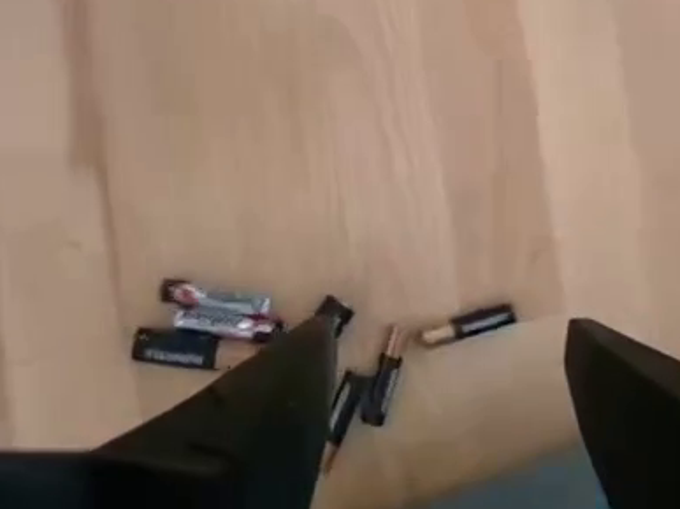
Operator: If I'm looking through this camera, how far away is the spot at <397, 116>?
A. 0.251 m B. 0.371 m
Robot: A
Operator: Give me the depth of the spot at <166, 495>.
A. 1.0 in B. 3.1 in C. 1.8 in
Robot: C
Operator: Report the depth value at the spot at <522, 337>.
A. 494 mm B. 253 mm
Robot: B
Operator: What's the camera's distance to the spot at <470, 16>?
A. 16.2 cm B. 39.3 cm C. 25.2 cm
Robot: C
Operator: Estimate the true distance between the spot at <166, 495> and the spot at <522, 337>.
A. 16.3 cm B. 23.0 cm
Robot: B
